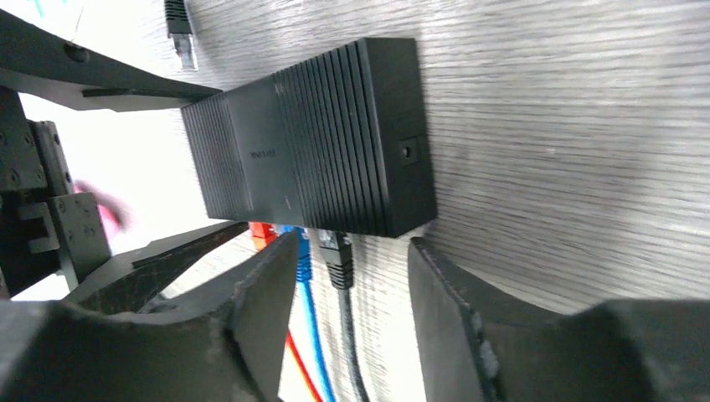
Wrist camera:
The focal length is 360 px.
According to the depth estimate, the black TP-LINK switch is 0.140 metres from the camera.
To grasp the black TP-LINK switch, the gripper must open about 0.064 metres.
